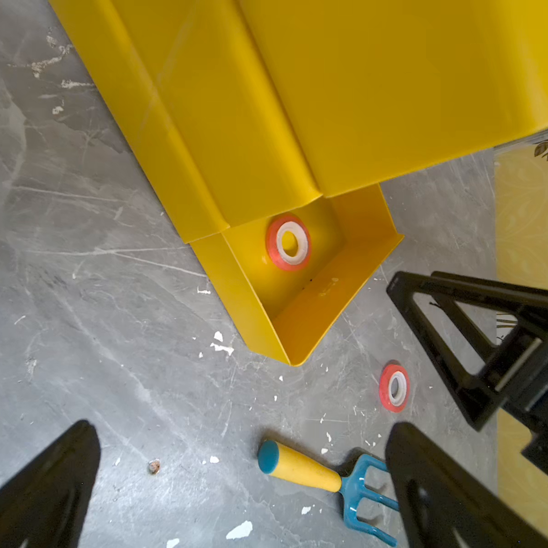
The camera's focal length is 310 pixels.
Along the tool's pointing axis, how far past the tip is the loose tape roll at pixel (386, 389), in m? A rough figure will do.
0.22 m

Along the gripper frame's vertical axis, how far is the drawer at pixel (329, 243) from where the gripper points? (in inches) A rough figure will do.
down 2 in

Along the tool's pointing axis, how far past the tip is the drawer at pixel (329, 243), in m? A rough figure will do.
0.26 m

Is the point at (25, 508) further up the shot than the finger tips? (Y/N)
N

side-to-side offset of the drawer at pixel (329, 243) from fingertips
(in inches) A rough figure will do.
right 4 in

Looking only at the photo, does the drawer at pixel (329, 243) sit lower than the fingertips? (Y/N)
N

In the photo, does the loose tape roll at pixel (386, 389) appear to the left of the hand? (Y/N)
N

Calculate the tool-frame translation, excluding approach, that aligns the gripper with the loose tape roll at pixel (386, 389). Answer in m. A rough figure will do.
right 0.19 m, down 0.22 m

